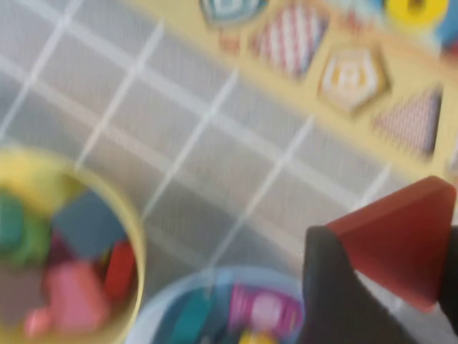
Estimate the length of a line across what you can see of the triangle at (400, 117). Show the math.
Actual size ≈ 2.8 cm
Opposite edges: (380, 114), (438, 123)
Size in the image = √((438 − 380)² + (123 − 114)²) = 59 px
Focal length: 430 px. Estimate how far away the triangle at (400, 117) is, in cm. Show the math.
Distance from the camera = focal length × actual size ÷ size in the image = 430 × 2.8 ÷ 59 = 20.4 cm
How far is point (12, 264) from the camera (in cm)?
22.4
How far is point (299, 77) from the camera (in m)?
0.23
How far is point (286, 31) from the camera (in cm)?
22.6
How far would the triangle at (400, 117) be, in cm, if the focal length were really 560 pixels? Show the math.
Distance from the camera = focal length × actual size ÷ size in the image = 560 × 2.8 ÷ 59 = 26.6 cm
